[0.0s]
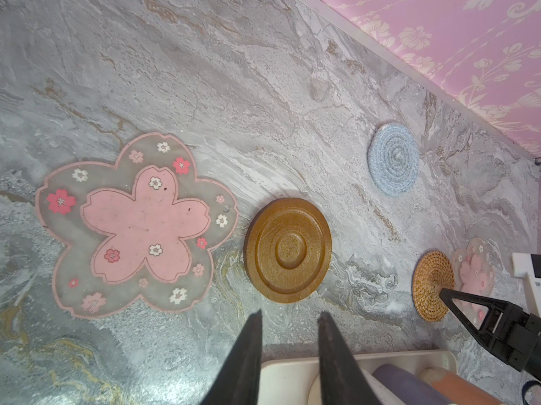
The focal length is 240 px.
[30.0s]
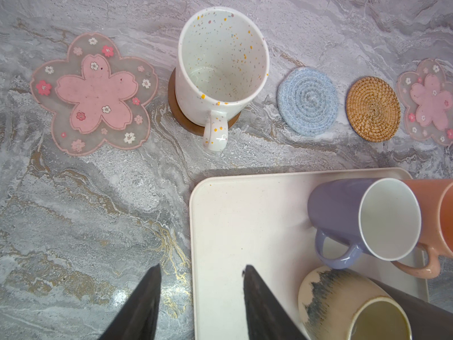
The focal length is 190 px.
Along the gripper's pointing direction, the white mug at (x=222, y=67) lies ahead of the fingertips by 22.6cm.
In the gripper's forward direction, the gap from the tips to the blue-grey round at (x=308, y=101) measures 25.1cm.
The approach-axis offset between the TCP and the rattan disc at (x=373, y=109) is 26.9cm.
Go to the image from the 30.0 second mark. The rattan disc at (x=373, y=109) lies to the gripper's right.
